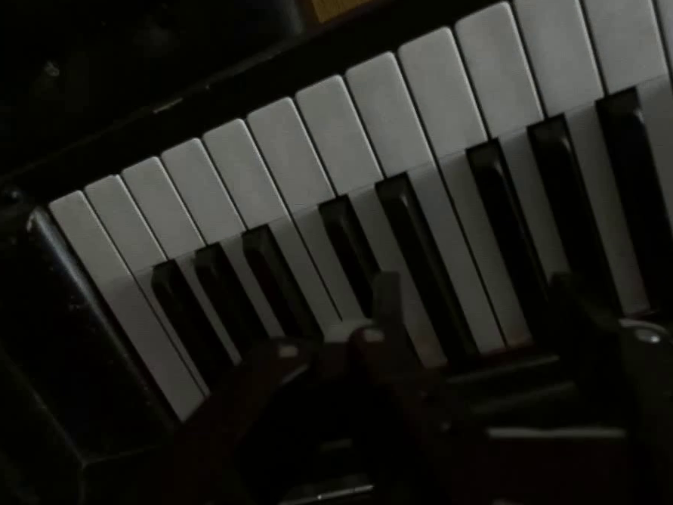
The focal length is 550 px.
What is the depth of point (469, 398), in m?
0.255
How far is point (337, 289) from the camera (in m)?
0.266
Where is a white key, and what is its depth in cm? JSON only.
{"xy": [378, 88], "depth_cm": 23.0}
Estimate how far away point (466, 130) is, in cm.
22.9
